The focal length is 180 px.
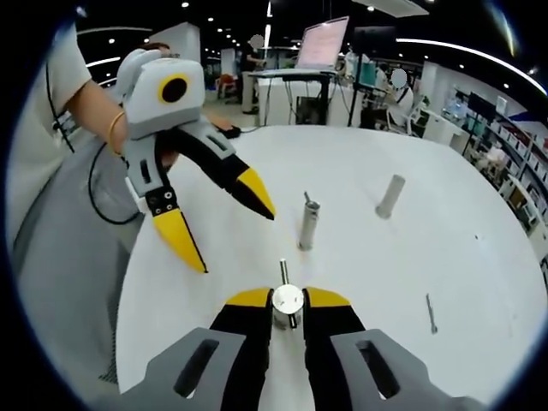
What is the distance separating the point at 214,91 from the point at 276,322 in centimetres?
565.6

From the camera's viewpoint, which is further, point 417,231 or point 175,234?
point 417,231

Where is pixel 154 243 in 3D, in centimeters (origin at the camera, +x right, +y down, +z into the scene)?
(-16.7, 4.5, 19.2)

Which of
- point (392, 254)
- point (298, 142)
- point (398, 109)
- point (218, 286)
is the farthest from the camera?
point (398, 109)

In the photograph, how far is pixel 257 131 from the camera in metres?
0.46

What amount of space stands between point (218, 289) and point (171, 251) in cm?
8.1

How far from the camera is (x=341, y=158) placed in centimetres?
35.6

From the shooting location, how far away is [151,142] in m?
0.12

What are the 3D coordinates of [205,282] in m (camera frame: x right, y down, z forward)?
(-0.080, 0.076, 0.164)

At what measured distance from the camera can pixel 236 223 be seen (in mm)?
223

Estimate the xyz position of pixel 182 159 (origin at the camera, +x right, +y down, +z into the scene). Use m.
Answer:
(-0.220, -0.109, 0.347)

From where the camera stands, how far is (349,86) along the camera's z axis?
1.55m

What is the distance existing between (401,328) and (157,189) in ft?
0.81

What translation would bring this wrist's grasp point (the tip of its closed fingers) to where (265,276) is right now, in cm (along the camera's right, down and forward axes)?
(-2.1, 0.6, 4.9)

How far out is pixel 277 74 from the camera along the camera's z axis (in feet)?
1.39

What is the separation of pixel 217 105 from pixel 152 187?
16.145 ft

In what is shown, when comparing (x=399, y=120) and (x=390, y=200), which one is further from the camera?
(x=399, y=120)

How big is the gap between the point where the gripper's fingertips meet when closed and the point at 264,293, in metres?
0.03

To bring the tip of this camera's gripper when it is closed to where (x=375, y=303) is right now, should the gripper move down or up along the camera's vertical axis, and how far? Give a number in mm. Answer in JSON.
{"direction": "down", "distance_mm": 34}

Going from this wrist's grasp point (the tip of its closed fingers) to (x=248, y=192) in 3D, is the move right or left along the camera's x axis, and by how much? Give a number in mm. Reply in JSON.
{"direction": "left", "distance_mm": 32}

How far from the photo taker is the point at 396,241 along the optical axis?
20.5 cm

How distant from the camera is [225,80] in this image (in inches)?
142.72

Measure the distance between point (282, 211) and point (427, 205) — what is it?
0.27 m

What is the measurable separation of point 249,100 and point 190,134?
3603mm

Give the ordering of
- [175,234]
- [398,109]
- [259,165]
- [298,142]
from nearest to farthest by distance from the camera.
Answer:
[175,234], [259,165], [298,142], [398,109]

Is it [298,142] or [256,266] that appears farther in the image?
[298,142]

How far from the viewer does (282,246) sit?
0.661 ft
